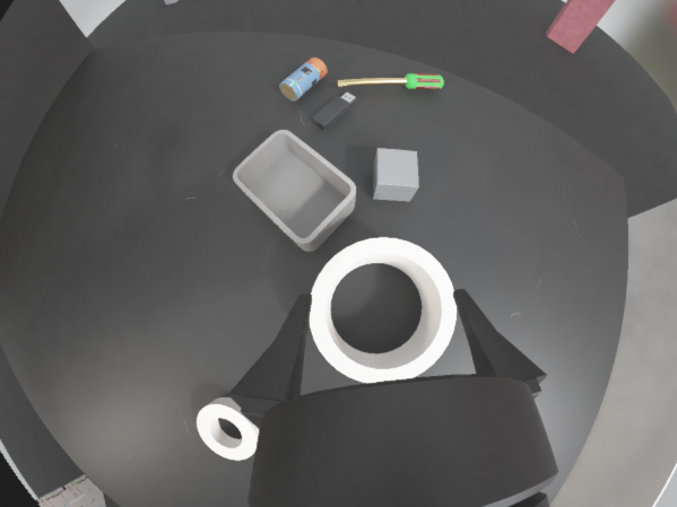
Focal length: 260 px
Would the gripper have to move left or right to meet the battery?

left

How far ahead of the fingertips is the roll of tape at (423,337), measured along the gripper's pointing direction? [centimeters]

about 3 cm

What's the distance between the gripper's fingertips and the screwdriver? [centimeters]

about 24 cm

